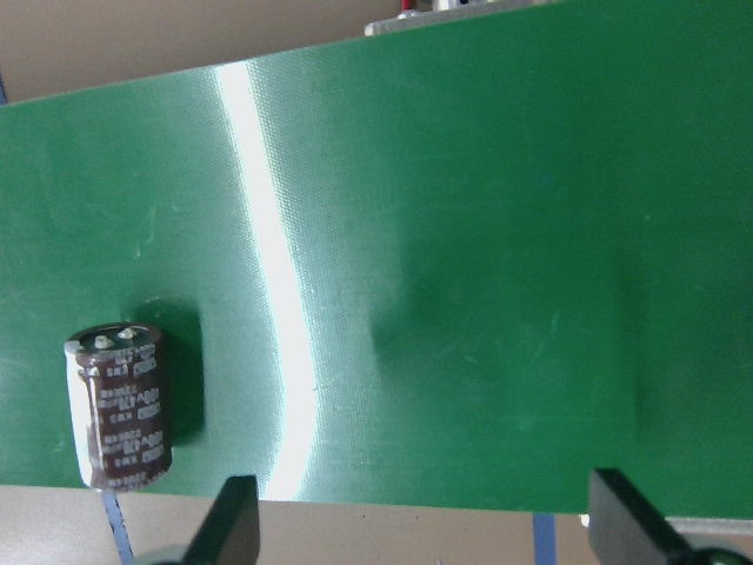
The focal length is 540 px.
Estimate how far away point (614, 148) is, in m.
0.141
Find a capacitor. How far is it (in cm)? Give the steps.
Pixel: (115, 367)
Opposite edges: (111, 324), (128, 489)
Size in pixels = √((128 - 111)² + (489 - 324)²) = 166 px
Actual size ≈ 5.7 cm
Distance = focal length · actual size / size in pixels = 540 · 5.7 / 166 = 18.5 cm
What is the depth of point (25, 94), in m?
0.257
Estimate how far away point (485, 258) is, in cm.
15.6
